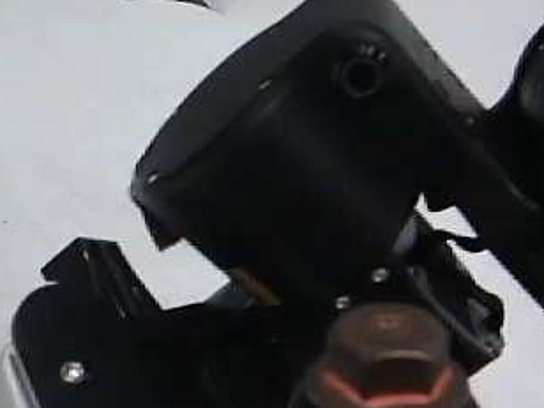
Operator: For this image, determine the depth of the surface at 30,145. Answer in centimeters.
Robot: About 49.9 cm.
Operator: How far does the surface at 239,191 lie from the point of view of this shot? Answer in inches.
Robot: About 7.4 in.
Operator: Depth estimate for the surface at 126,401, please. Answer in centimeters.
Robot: About 19.3 cm.
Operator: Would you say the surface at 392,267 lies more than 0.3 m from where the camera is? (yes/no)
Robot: No.
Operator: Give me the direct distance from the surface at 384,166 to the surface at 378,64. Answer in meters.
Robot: About 0.024 m.
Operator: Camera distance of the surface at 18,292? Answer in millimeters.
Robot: About 410 mm.
